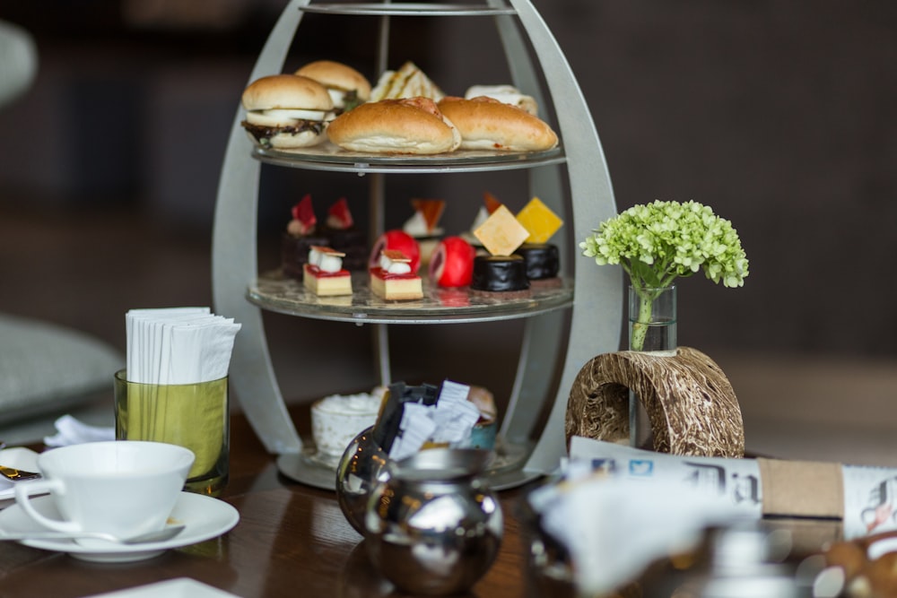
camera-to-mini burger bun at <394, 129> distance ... 1.43m
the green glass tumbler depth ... 1.39m
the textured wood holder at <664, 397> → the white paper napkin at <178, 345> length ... 0.37m
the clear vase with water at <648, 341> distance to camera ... 1.38m
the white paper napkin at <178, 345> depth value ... 1.38m
